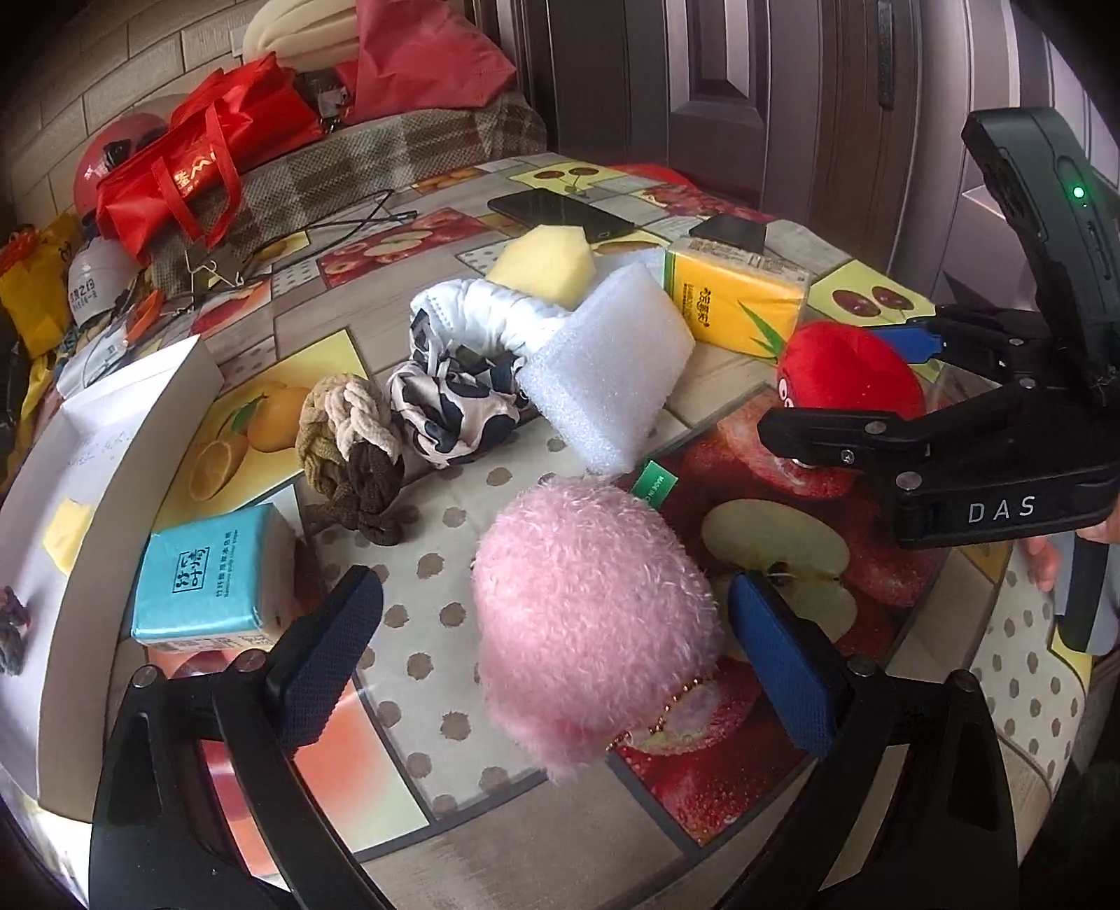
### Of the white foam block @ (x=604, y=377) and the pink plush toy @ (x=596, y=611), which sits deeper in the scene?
The white foam block

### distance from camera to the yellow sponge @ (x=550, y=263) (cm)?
20.8cm

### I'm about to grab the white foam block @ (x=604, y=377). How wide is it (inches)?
2.0in

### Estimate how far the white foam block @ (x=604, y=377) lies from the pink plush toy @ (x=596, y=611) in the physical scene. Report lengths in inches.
3.4in

